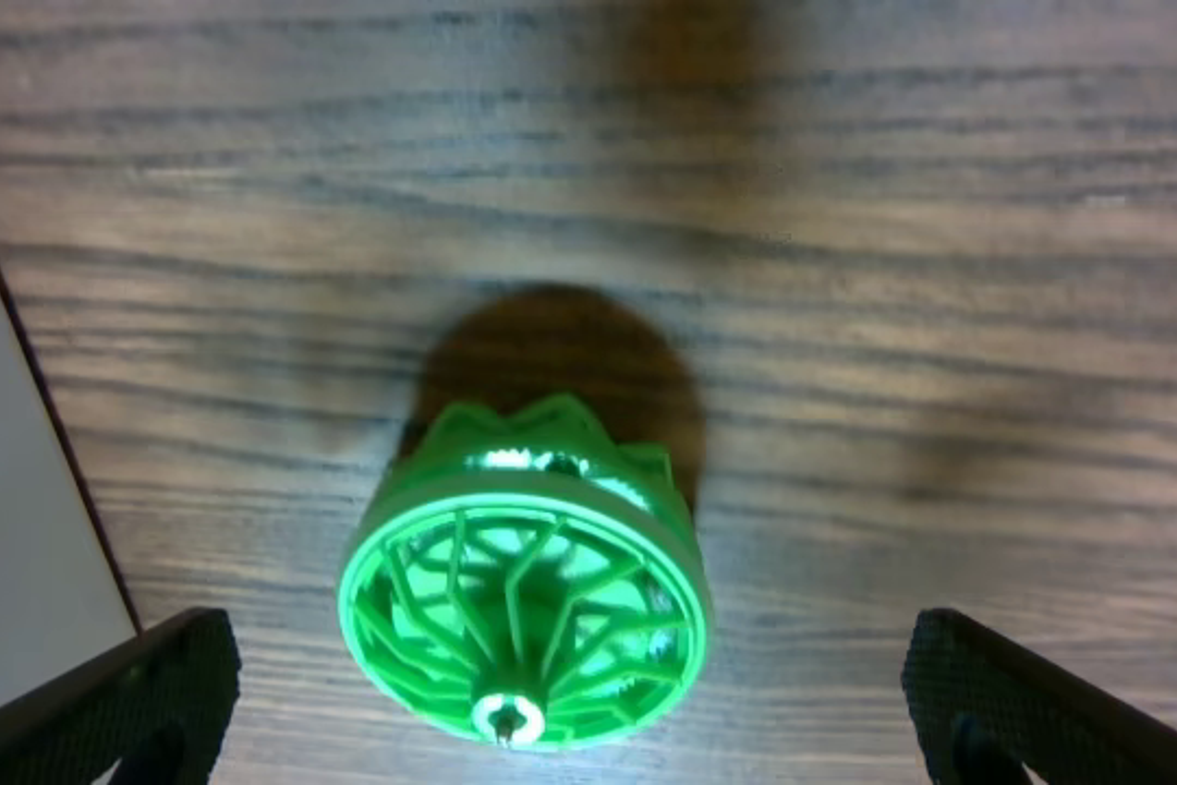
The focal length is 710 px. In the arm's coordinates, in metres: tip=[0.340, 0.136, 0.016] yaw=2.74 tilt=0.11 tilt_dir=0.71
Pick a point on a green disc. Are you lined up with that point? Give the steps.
Green disc: pixel (526, 600)
Where the gripper would land: (559, 649)
Offset right in the picture ≈ -0.004 m
Offset up in the picture ≈ 0.009 m
Picture right, in the arm's axes = (cos(yaw), sin(yaw)) = (cos(2.74), sin(2.74)) = (-0.920, 0.391)
Picture up, in the arm's axes = (-sin(yaw), cos(yaw)) = (-0.391, -0.920)
Move = offset right × picture right + offset up × picture up = -0.004 × (-0.920, 0.391) + 0.009 × (-0.391, -0.920) = (0.000, -0.010) m
Target = tip + move = (0.340, 0.136) + (0.000, -0.010) = (0.340, 0.126) m
Length of the move = √(0.000² + (-0.010)²) = 0.010 m
Lined up (within 0.02 m)? 0.010 < 0.02, so yes
